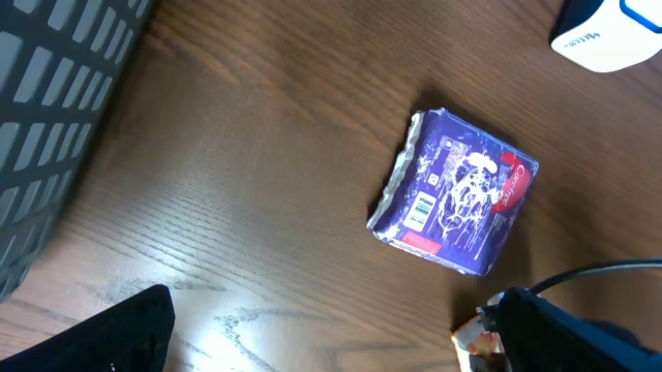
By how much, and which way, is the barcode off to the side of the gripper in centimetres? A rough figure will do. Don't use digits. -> right eight centimetres
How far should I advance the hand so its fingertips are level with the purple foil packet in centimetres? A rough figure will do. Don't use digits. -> twenty centimetres
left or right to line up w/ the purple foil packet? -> right
